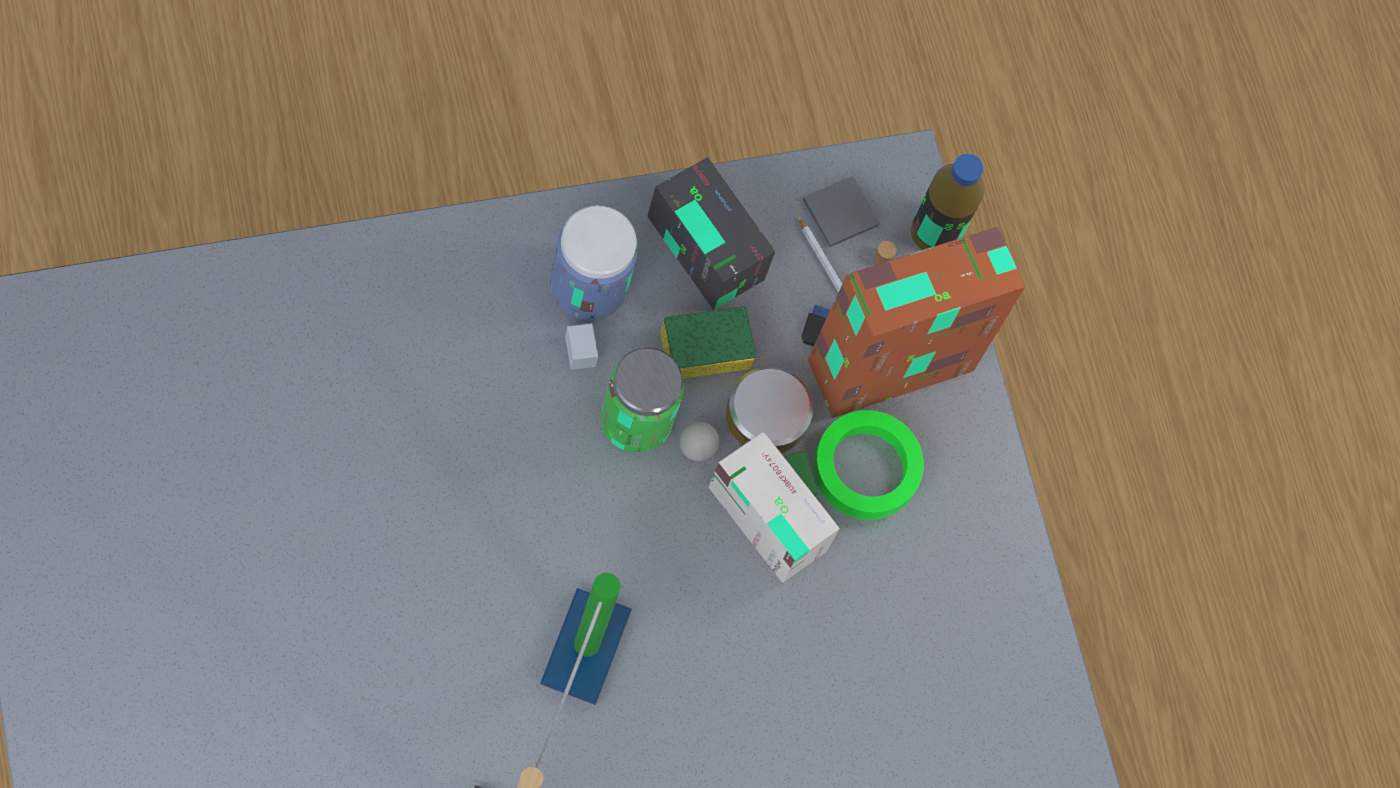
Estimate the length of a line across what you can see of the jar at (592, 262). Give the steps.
Real size ≈ 7.9 cm
Endpoints: (554, 255), (632, 271)
Size in pixels = √((632 - 554)² + (271 - 255)²) = 80 px
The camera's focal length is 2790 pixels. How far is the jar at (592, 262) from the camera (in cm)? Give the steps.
Distance from the camera = focal length · real size / size in pixels = 2790 · 7.9 / 80 = 275.5 cm
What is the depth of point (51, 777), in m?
2.61
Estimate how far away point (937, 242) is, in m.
2.90
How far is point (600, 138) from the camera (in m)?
3.71
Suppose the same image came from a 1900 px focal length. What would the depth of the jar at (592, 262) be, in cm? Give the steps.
Distance from the camera = focal length · real size / size in pixels = 1900 · 7.9 / 80 = 187.6 cm
